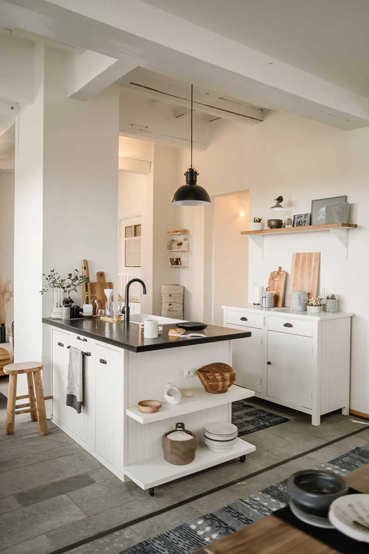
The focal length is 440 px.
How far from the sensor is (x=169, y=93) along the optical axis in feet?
15.5

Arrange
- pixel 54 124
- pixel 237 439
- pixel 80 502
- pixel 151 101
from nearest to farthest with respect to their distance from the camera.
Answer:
1. pixel 80 502
2. pixel 237 439
3. pixel 54 124
4. pixel 151 101

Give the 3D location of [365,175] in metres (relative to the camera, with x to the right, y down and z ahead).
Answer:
(1.71, -0.96, 4.11)

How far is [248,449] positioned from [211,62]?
2.68 meters

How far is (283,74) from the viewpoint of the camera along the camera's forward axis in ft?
10.9

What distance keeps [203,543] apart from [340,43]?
3.21 metres

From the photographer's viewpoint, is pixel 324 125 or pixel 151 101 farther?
pixel 151 101

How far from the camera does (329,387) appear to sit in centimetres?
403

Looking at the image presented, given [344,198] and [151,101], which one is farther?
[151,101]

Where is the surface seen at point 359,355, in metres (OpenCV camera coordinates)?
(1.68, 0.76, 4.18)

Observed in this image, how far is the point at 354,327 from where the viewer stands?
421 centimetres

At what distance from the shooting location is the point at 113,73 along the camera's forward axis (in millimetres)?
3590

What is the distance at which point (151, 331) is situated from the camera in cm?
295

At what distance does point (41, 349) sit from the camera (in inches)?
160

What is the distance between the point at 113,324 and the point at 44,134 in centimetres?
187

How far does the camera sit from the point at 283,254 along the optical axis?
4934 mm

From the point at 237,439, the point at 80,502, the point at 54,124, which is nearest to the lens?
the point at 80,502

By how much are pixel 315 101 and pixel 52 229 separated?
2.58m

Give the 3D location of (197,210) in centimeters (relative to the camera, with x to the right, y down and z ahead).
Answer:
(19, -98, 642)

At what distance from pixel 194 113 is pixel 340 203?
263cm

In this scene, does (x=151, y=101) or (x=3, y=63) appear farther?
(x=151, y=101)

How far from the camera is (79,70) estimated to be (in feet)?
12.8

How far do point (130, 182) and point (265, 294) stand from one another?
370 cm
